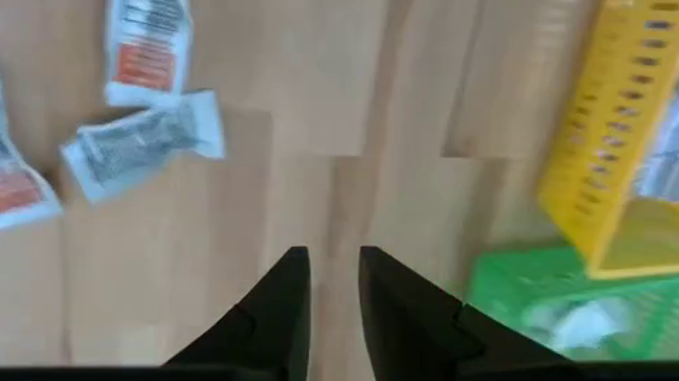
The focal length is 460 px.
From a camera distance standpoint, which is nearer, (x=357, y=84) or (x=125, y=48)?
(x=125, y=48)

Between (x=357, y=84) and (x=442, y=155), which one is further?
(x=442, y=155)

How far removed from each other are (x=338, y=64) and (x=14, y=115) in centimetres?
13.1

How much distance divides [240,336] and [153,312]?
0.618 ft

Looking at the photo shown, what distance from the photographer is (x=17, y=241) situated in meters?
0.189

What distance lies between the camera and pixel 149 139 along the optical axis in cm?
18.4

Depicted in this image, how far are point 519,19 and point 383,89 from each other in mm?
71

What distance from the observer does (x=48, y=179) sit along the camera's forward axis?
183 millimetres

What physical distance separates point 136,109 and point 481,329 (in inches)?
6.37

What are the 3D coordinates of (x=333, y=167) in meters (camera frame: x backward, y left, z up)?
(-0.223, 0.003, 0.011)

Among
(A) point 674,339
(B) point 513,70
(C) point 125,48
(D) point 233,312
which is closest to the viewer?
(D) point 233,312

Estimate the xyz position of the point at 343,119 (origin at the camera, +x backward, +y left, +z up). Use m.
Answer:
(-0.214, -0.002, 0.032)

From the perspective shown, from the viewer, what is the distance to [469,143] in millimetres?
242

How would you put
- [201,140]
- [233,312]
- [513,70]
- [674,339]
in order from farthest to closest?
1. [674,339]
2. [513,70]
3. [201,140]
4. [233,312]

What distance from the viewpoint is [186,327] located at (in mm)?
238

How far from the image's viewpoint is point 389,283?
3.35 inches

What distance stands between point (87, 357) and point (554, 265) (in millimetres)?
255

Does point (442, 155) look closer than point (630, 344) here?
Yes

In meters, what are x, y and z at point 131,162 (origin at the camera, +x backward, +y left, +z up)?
(-0.184, 0.086, 0.012)

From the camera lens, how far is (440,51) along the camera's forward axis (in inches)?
8.43

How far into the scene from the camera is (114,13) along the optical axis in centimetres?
16.2

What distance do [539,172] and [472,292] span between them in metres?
0.079

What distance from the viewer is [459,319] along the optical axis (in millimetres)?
72
